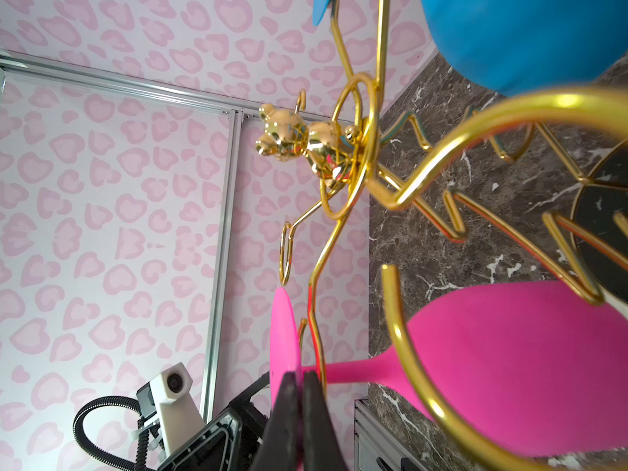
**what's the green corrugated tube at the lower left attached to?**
The tube is black, not green; it runs to a white and black device

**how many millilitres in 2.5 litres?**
2500 ml

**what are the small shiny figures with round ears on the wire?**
Gold bear figures

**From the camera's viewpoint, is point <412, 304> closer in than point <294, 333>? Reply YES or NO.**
NO

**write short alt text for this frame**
A gold wire rack holding pink and blue items over a dark marbled surface, with heart-patterned walls behind.

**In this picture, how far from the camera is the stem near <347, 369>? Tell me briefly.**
Maybe 11.7 centimeters.

